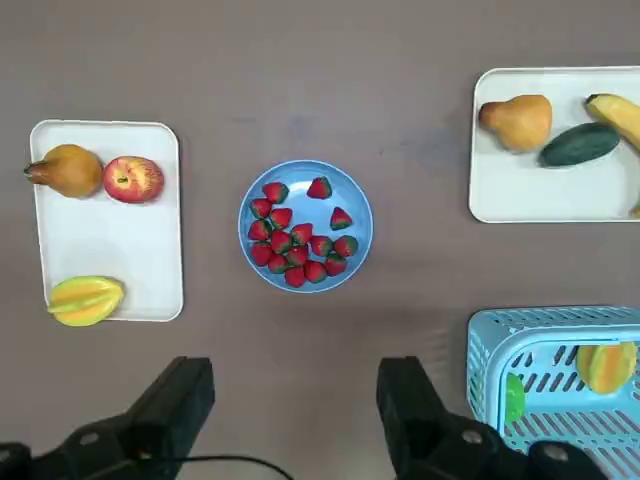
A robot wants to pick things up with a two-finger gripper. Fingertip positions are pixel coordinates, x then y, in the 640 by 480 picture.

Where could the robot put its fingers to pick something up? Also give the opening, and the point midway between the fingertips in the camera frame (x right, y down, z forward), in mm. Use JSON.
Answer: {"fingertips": [[88, 269], [91, 326]], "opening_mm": 90, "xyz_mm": [-351, 82, 578]}

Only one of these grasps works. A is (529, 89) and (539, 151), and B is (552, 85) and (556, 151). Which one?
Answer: A

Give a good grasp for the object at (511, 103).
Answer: [[505, 94], [518, 159]]

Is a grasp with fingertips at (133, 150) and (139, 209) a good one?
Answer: Yes

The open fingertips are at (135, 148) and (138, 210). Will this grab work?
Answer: Yes

